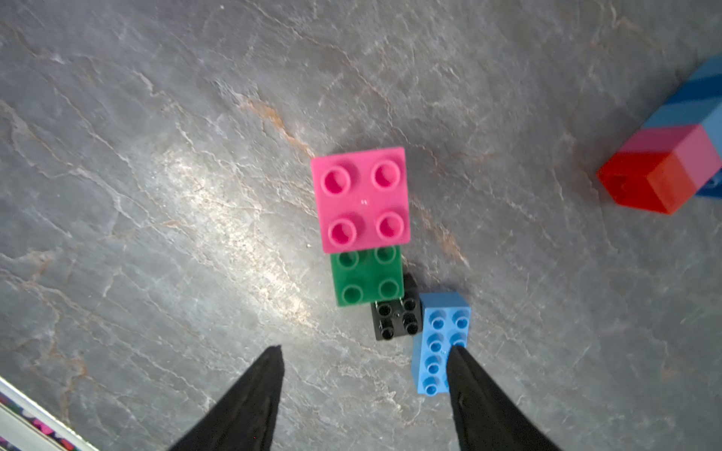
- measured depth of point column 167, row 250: 0.16 metres
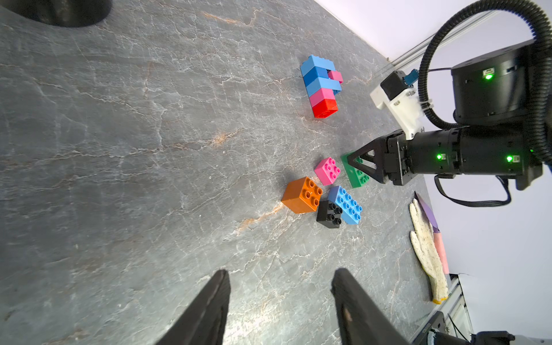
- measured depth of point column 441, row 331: 0.45 metres
